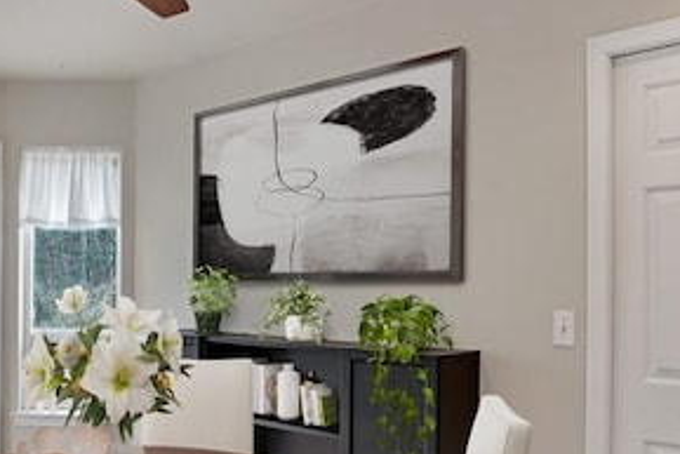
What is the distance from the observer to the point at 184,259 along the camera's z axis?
13.0 feet

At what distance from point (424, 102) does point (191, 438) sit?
1.57 meters

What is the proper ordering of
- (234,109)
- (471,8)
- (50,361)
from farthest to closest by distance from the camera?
(234,109)
(471,8)
(50,361)

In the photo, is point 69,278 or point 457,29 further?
point 69,278

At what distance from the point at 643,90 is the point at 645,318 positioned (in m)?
0.73

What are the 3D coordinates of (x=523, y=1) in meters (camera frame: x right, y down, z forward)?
(0.62, -0.78, 2.89)

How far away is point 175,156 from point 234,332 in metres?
1.06

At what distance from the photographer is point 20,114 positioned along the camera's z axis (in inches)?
165

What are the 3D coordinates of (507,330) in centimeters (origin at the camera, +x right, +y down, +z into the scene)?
(58, 38, 281)

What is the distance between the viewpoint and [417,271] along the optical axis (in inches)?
120

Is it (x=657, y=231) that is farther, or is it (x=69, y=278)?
(x=69, y=278)

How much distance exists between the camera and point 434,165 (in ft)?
10.0

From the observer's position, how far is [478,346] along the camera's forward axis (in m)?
2.87

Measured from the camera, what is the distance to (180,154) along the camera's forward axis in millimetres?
4026

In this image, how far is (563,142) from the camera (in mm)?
2755

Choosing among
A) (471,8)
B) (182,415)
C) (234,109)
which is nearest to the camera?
(182,415)

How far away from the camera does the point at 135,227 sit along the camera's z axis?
13.8 feet

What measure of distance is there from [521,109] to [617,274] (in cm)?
66

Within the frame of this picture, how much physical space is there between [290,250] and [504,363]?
3.67ft

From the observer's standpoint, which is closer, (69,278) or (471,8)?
(471,8)

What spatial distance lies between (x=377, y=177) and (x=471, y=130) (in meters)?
0.43

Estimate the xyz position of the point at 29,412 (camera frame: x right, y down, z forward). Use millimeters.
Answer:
(-1747, 1042, 3960)

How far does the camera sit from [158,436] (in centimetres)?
253
